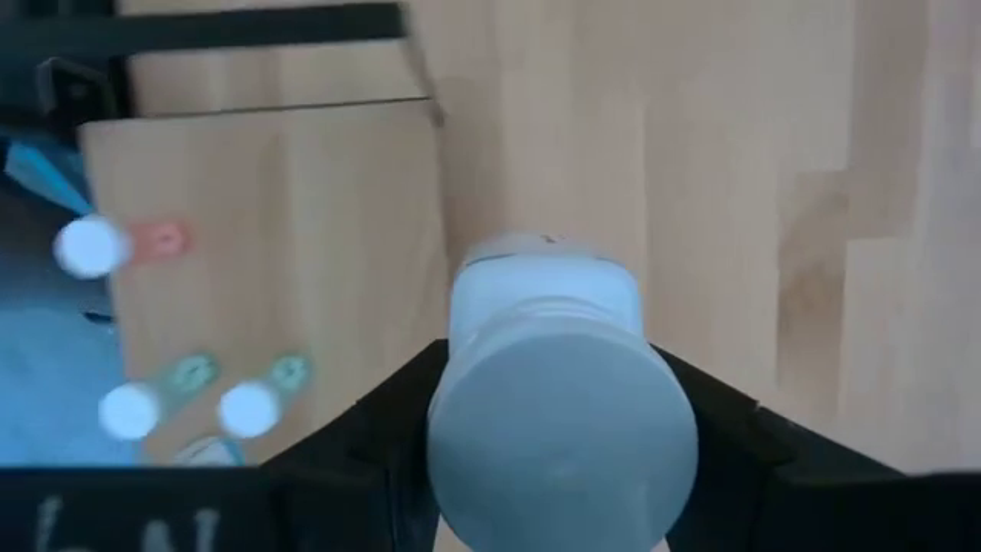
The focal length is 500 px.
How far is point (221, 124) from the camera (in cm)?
27.5
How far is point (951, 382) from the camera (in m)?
0.361
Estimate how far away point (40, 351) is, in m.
0.323
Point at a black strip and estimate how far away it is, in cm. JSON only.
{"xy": [100, 37], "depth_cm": 14.3}
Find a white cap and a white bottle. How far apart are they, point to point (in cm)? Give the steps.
White cap: pixel (131, 411), depth ≈ 23.6 cm
White bottle: pixel (563, 436), depth ≈ 6.6 cm
Offset across the image ≈ 18.7 cm
Depth offset = 23.6 − 6.6 = 17.0 cm
Distance = √(offset across the image² + depth offset²) = √(18.7² + 17.0²) = 25.3 cm
